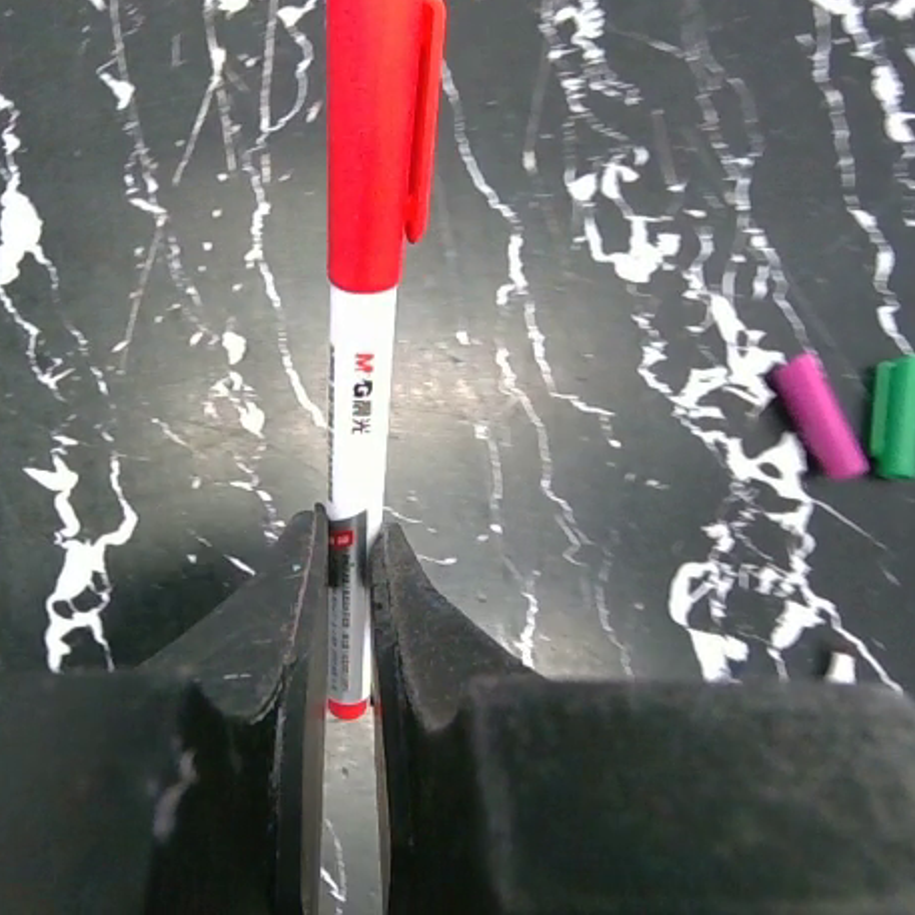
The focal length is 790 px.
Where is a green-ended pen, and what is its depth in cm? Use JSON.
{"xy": [901, 385], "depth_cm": 25.7}
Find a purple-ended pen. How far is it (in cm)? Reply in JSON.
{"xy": [825, 433], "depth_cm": 24.8}
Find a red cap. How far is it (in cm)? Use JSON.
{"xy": [385, 23], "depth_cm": 9.2}
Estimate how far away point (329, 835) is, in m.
0.221
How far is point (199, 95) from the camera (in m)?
0.234
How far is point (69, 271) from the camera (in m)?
0.223
